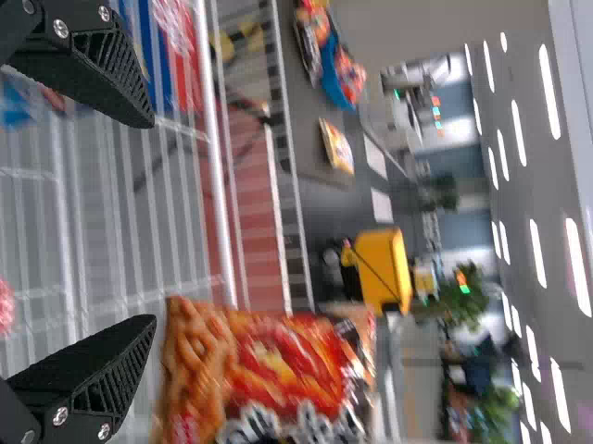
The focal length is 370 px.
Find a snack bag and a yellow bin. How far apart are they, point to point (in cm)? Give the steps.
Snack bag: at (254, 376), depth ≈ 29.7 cm
Yellow bin: at (377, 254), depth ≈ 327.0 cm
Difference across the image ≈ 74.8 cm
Depth difference = 327.0 − 29.7 = 297.3 cm
Total distance = √(difference across the image² + depth difference²) = √(74.8² + 297.3²) = 306.6 cm
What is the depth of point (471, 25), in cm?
182.4
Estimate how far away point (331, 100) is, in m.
1.590
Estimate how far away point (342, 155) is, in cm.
145.7
